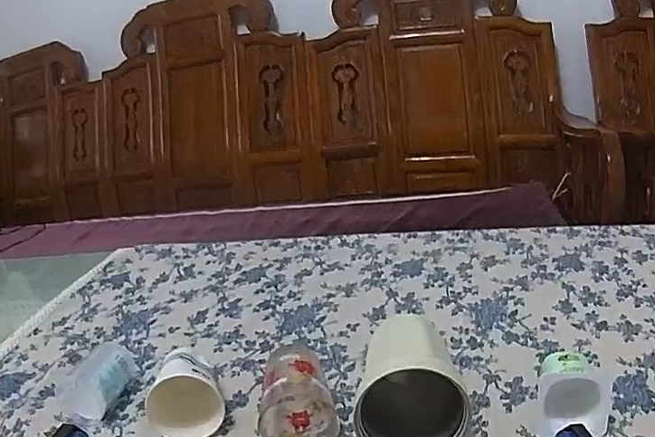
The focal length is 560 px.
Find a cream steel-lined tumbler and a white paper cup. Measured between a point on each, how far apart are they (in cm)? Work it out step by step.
Cream steel-lined tumbler: pixel (413, 392), depth ≈ 44.5 cm
White paper cup: pixel (185, 396), depth ≈ 48.2 cm
Offset in the image plane ≈ 19.7 cm
Depth offset = 48.2 - 44.5 = 3.7 cm
Distance = √(offset in the image plane² + depth offset²) = √(19.7² + 3.7²) = 20.0 cm
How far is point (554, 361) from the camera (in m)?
0.45
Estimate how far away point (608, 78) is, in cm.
134.2
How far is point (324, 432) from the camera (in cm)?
47.1
